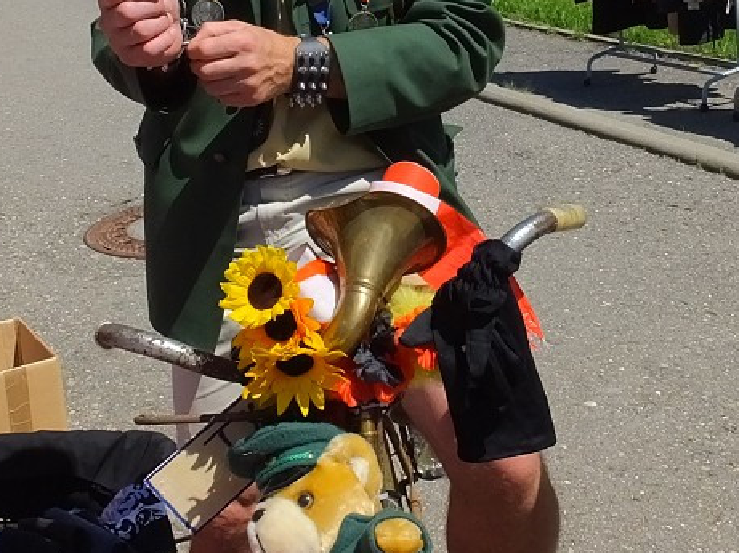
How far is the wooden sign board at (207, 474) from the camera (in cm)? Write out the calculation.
Endpoints: (253, 424), (169, 512)
Real size ≈ 20.1 cm
Size in the image = sqrt((253 - 169)^2 + (512 - 424)^2) = 122 px
Focal length ≈ 1180 px
Depth = focal length * real size / size in the image = 1180 * 20.1 / 122 = 194.4 cm
